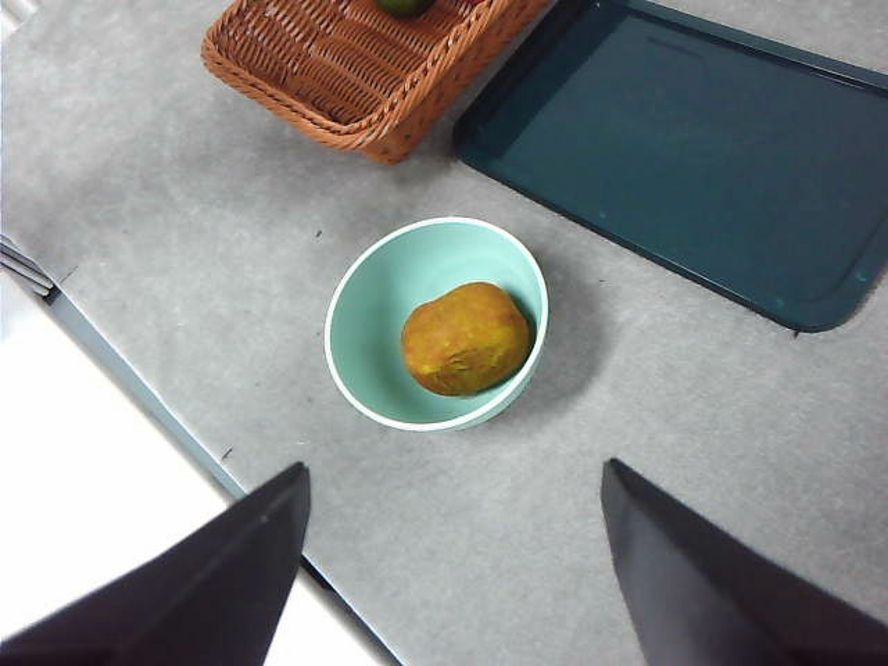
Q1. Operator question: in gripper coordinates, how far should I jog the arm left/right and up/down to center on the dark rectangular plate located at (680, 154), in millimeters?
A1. right 135, then up 34

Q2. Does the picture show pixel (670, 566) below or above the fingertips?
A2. below

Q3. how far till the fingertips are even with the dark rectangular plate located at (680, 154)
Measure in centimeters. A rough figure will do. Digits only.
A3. 29

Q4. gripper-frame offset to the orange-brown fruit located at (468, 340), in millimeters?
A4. right 6, then down 49, then forward 195

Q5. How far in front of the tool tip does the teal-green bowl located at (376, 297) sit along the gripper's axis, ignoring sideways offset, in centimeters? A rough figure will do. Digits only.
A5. 25

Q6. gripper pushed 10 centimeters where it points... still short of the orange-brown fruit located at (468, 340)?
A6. yes

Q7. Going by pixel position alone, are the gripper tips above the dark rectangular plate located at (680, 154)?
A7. no

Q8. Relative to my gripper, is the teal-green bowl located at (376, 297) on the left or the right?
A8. left

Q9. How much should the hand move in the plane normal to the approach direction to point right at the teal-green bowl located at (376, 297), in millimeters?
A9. left 47, then down 42

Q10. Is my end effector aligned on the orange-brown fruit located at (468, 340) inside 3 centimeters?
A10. no

